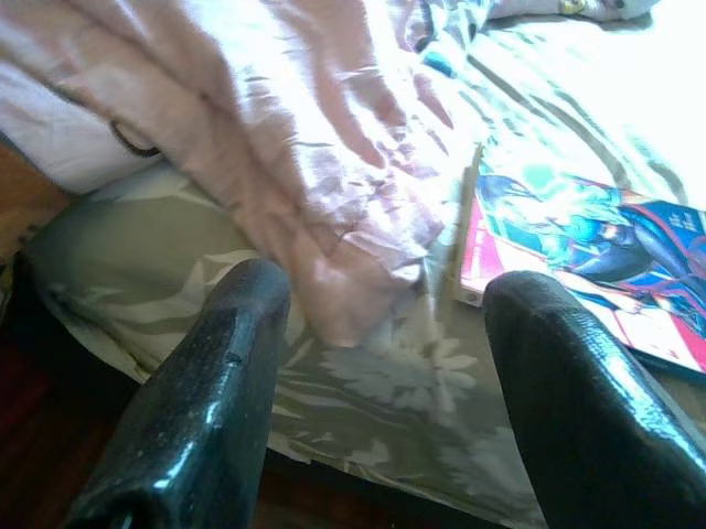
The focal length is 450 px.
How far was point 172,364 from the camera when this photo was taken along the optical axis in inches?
2.50

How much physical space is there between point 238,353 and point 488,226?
0.854 ft

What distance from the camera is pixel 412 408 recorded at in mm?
311

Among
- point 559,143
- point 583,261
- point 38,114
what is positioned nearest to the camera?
point 38,114

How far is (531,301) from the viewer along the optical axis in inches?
3.27

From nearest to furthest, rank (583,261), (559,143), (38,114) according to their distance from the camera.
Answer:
(38,114) → (583,261) → (559,143)

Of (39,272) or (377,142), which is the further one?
(39,272)

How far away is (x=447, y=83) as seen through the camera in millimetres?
374

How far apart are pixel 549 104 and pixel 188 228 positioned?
366 mm

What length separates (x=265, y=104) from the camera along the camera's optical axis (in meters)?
0.254

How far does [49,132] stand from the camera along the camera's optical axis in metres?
0.239

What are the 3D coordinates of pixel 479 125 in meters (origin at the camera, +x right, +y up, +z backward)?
(0.110, 0.122, -0.394)

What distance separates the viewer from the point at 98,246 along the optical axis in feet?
0.919

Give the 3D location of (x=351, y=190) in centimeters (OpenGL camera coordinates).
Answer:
(-0.2, 4.1, -25.5)

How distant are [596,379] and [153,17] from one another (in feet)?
0.985

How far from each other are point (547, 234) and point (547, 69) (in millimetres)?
271

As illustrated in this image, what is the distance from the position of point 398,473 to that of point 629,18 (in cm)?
69.0

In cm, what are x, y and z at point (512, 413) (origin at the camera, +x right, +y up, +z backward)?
(3.2, -3.0, -8.9)

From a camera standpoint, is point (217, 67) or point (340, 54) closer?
point (217, 67)

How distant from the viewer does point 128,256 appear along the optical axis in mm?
281

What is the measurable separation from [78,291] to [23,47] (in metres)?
0.156

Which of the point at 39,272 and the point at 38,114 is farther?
the point at 39,272

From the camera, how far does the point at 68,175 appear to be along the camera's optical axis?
0.797 feet
